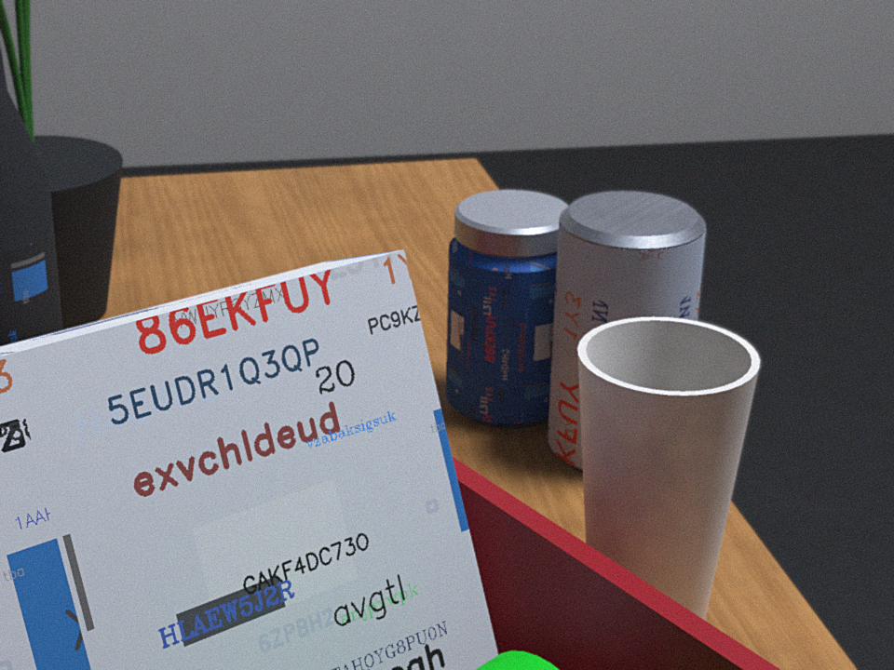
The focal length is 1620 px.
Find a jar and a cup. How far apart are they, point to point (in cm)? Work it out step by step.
Jar: at (502, 307), depth: about 76.6 cm
Cup: at (663, 447), depth: about 59.3 cm
Gap in the image plane: about 7.6 cm
Depth gap = 76.6 - 59.3 = 17.3 cm
Straight-line distance = sqrt(gap in the image plane^2 + depth gap^2) = sqrt(7.6^2 + 17.3^2) = 18.9 cm
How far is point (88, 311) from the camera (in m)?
0.894
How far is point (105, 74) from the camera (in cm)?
322.4
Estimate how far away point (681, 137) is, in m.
3.517
